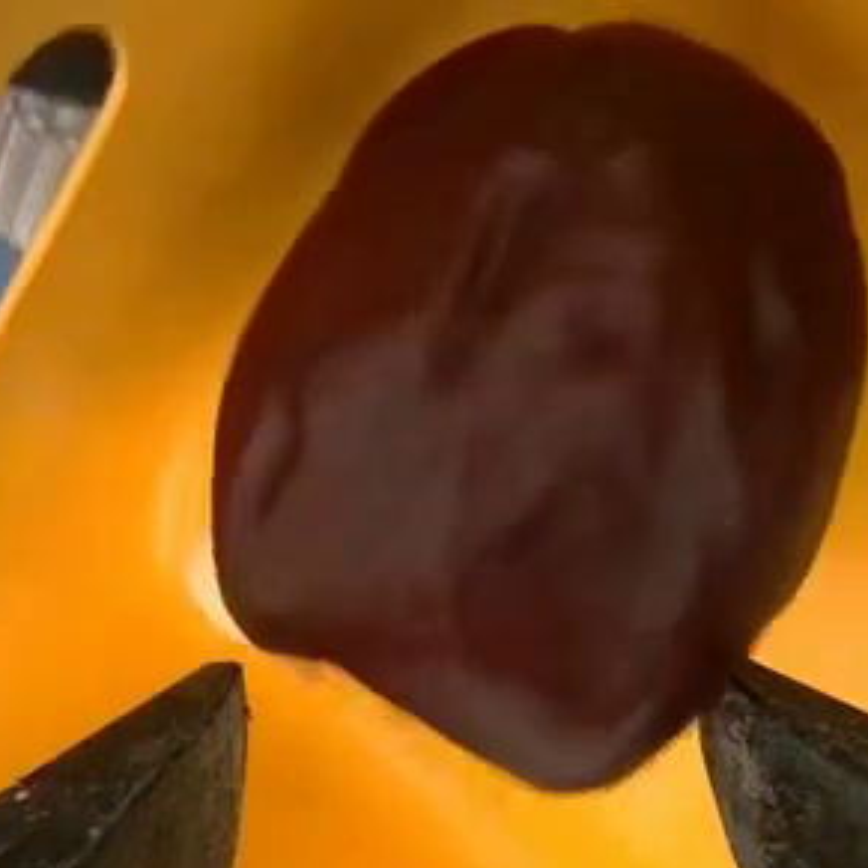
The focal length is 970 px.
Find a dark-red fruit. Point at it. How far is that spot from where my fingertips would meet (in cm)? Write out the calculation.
Where the fingertips would meet: at (487, 714), depth ≈ 11.0 cm
Dark-red fruit: at (538, 389), depth ≈ 8.6 cm
Ahead = object depth - fingertip depth = 8.6 - 11.0 = -2.4 cm
Right of the fingertips ≈ 0.2 cm
Down from the fingertips ≈ -3.3 cm
Total distance = √(ahead² + right² + down²) = √((-2.4)² + 0.2² + (-3.3)²) = 4.1 cm
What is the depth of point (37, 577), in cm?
13.7
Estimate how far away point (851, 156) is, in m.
0.12
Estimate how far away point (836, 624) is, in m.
0.14
